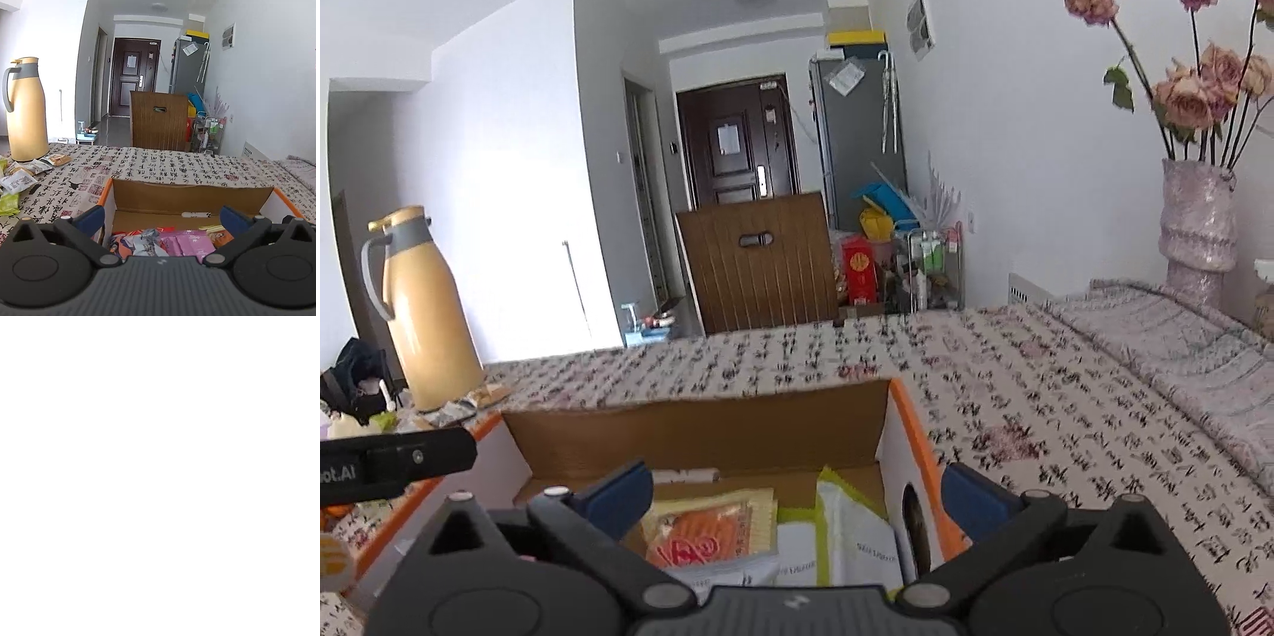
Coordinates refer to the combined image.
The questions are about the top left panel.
Operator: What's the straight distance from the thermos near (27,109) over to the cardboard box near (188,196)?
A: 48 centimeters B: 75 centimeters C: 31 centimeters D: 116 centimeters
Robot: A
Operator: So how far away from us is the cardboard box near (188,196) in this picture?
A: 32 centimeters B: 15 centimeters
Robot: A
Operator: how far away is the thermos near (27,109) from the camera in this shot
A: 72 centimeters B: 40 centimeters C: 23 centimeters D: 13 centimeters
Robot: B
Operator: What is the depth value of point (53,287)?
A: 12 centimeters B: 4 centimeters C: 7 centimeters D: 2 centimeters
Robot: B
